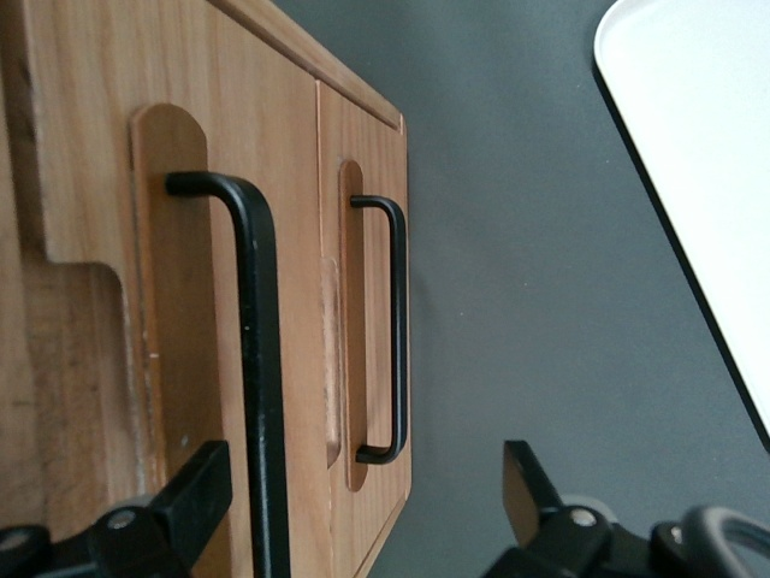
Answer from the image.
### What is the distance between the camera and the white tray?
Approximately 32.2 cm

